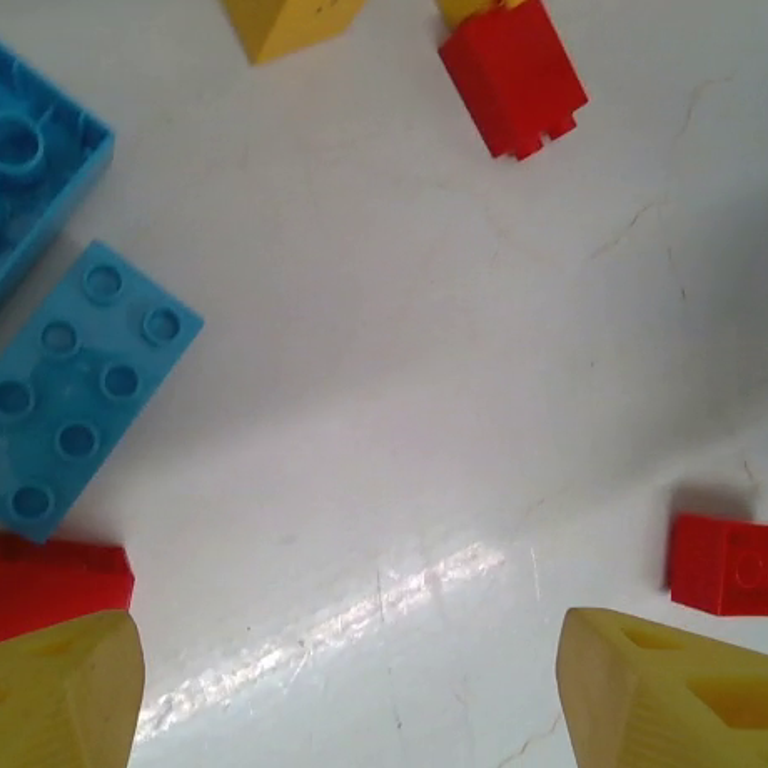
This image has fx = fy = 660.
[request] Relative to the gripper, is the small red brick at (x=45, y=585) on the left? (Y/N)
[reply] Y
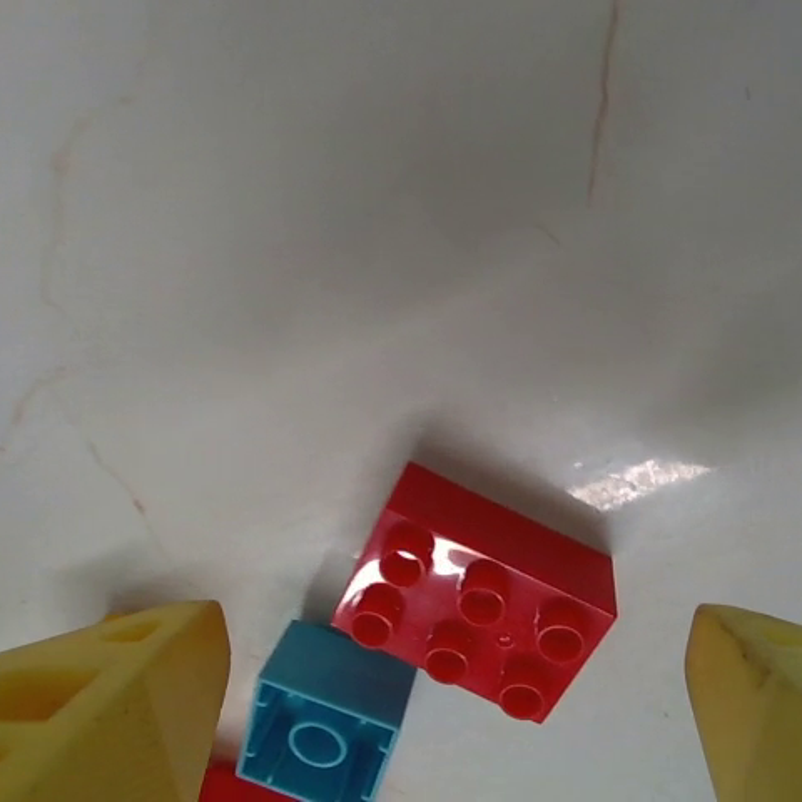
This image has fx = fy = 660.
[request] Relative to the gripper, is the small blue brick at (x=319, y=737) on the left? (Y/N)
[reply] Y
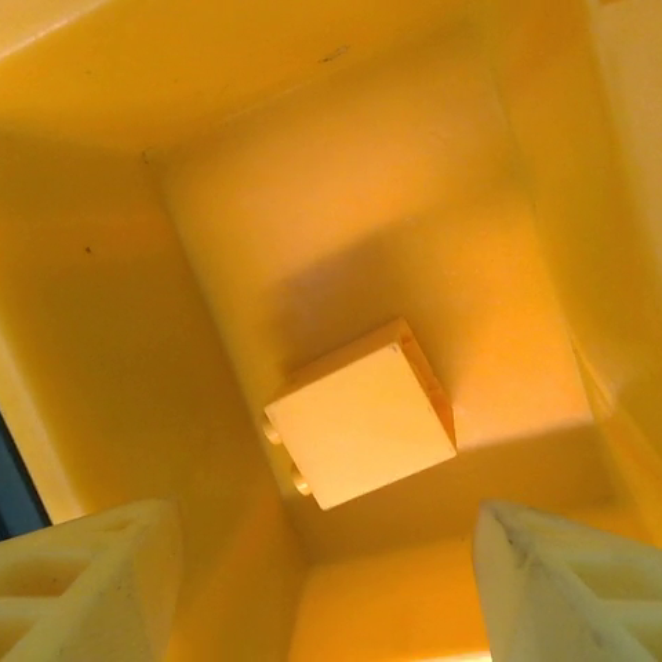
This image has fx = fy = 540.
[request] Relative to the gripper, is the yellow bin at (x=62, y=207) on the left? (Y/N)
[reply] Y
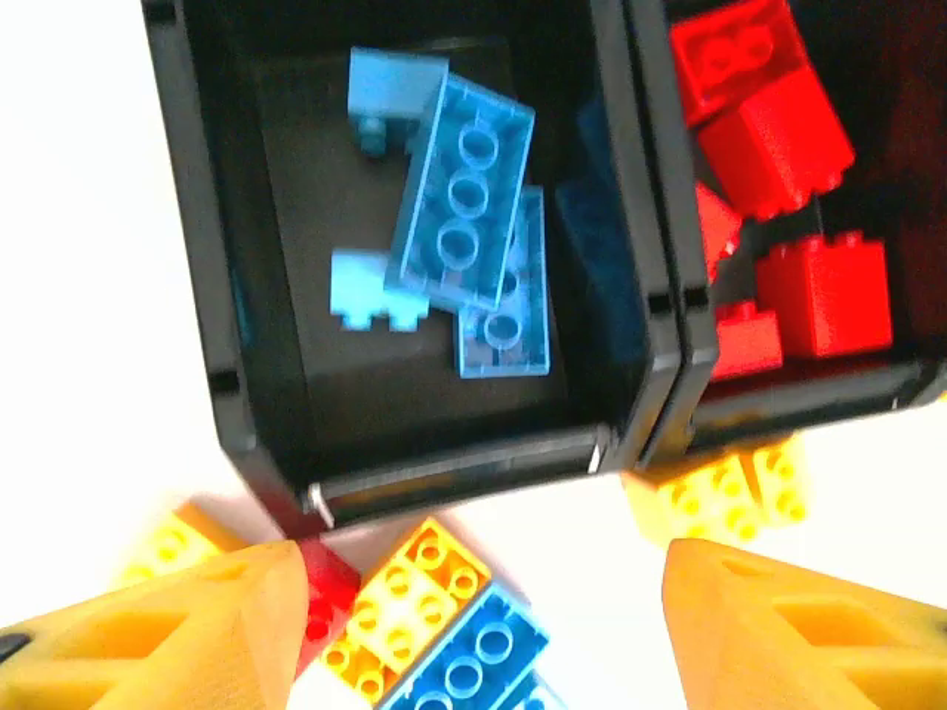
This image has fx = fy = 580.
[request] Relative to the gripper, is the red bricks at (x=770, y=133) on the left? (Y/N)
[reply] N
